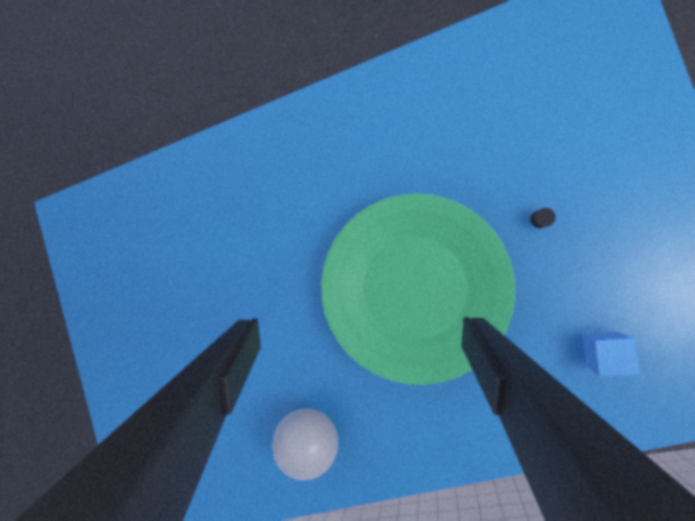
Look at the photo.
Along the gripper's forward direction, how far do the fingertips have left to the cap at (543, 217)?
Roughly 7.0 inches

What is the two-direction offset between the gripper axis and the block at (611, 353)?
7.5 inches right, 3.3 inches down

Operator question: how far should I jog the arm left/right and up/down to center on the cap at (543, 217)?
5.8 inches right, 0.4 inches up

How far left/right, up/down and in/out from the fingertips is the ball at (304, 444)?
1.7 inches left, 6.5 inches down, 4.7 inches forward

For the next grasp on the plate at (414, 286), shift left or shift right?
Right

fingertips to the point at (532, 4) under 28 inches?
Yes

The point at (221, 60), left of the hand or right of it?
Left

